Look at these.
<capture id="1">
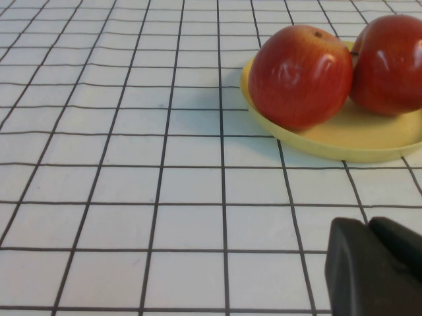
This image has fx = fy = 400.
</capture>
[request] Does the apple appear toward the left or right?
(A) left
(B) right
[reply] B
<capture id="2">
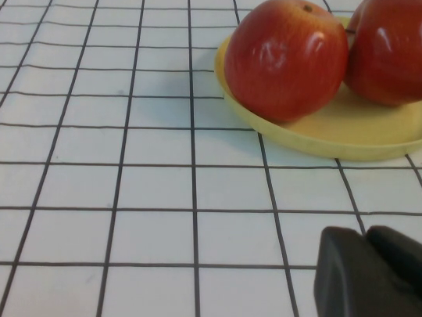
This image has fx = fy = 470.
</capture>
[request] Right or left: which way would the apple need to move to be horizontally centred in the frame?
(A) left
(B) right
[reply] A
